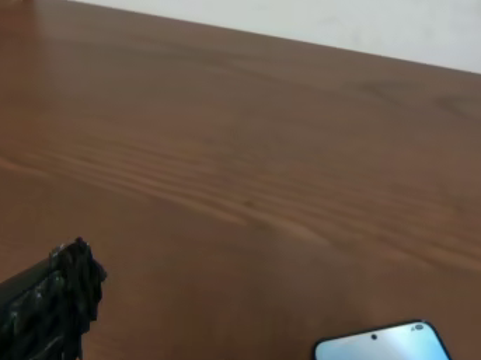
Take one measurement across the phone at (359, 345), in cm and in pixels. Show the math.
True size ≈ 7.2 cm
Opposite edges: (314, 345), (443, 345)
Size in pixels = 443 - 314 = 129 px
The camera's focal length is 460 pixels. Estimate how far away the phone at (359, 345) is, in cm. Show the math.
Depth = focal length × true size / size in pixels = 460 × 7.2 / 129 = 25.7 cm
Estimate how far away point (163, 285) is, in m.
0.279
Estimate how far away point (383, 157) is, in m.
0.415
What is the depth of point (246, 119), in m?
0.444
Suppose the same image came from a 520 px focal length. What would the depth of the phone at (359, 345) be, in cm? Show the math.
Depth = focal length × true size / size in pixels = 520 × 7.2 / 129 = 29.0 cm
